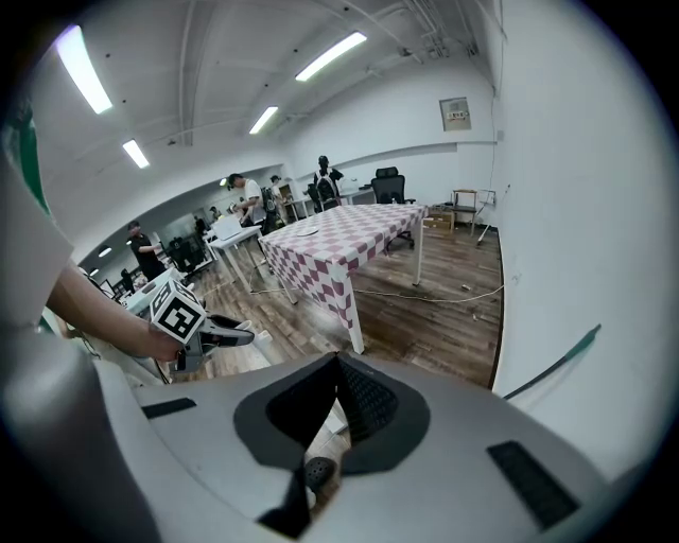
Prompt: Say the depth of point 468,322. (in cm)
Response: 99.2 cm

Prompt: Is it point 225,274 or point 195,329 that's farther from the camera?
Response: Point 225,274

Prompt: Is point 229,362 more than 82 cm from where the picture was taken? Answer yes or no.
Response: Yes

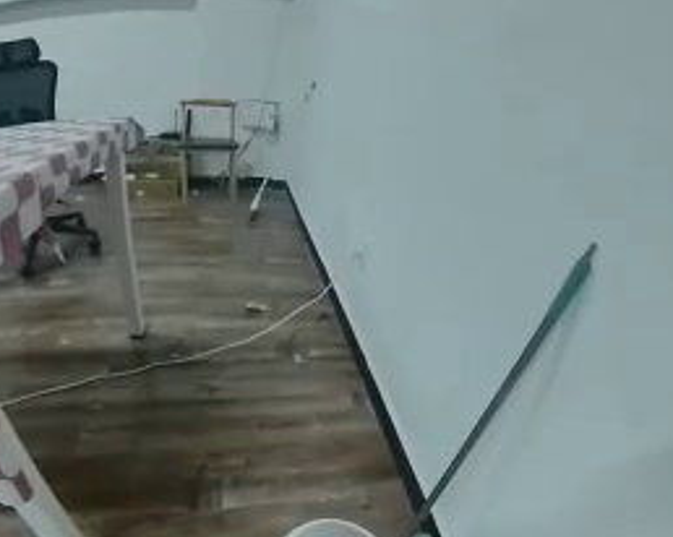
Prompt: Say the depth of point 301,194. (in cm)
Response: 260.9 cm

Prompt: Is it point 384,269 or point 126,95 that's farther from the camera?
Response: Point 126,95

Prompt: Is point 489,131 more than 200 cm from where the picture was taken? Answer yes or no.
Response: No

